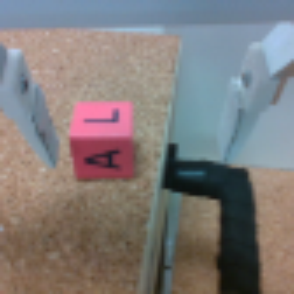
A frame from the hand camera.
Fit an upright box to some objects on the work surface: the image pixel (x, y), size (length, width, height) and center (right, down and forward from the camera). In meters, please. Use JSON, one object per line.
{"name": "pink letter cube", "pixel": [99, 131], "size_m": [0.035, 0.032, 0.039], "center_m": [-0.026, -0.003, 0.226]}

